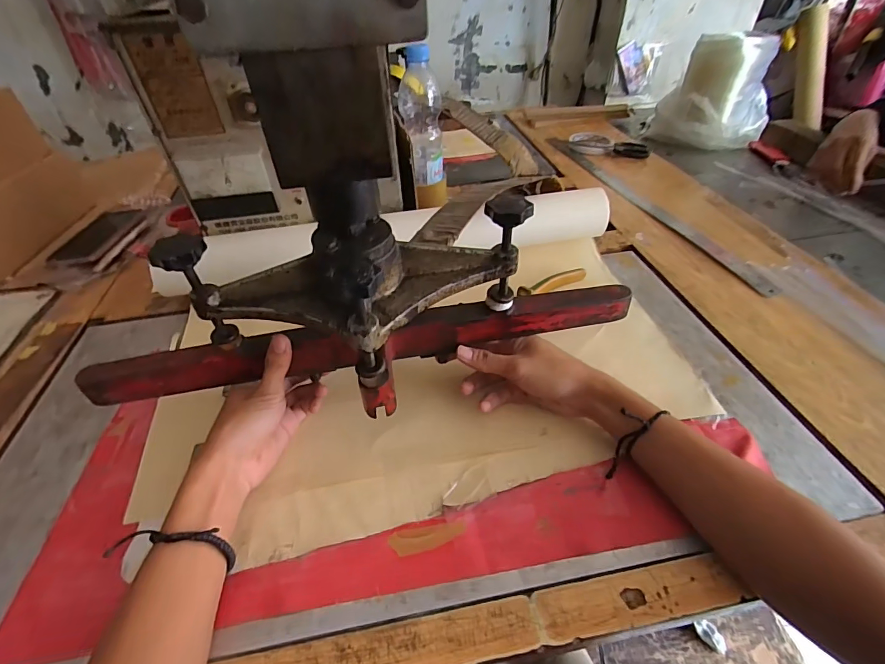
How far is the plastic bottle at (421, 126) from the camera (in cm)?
68.4
